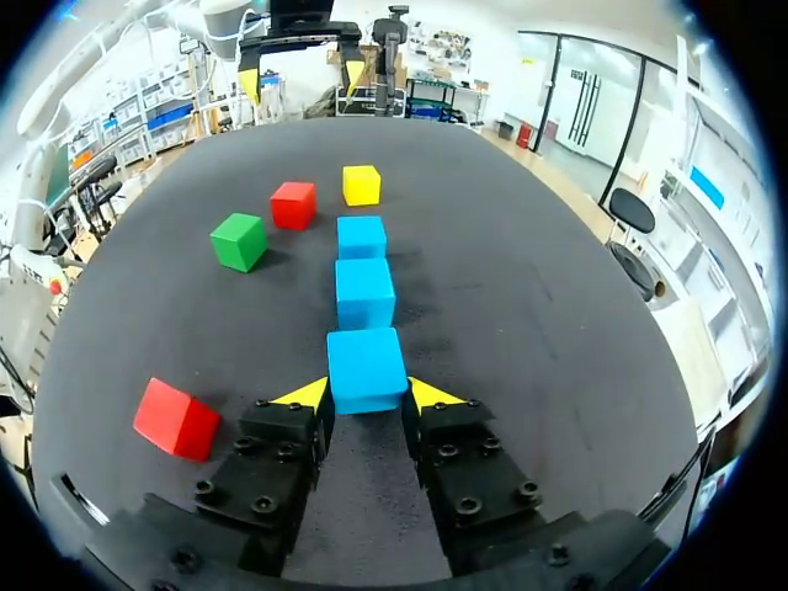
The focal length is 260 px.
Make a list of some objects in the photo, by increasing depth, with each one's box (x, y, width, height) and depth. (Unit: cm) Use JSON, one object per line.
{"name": "green cube", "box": [211, 213, 56, 59], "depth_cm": 15.7}
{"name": "red cube", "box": [271, 182, 45, 48], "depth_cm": 19.5}
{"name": "yellow cube", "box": [344, 165, 38, 42], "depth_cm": 22.7}
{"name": "red box", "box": [516, 124, 17, 25], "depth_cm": 327.1}
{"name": "black trash bin", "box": [499, 121, 14, 19], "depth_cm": 347.3}

